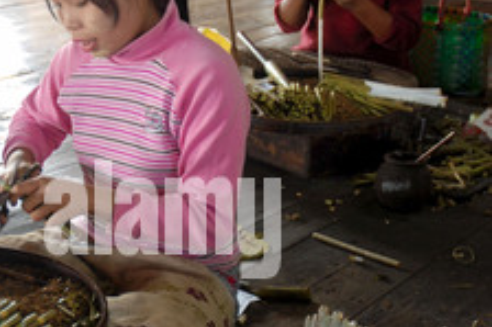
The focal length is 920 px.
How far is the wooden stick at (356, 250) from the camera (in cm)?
305.1
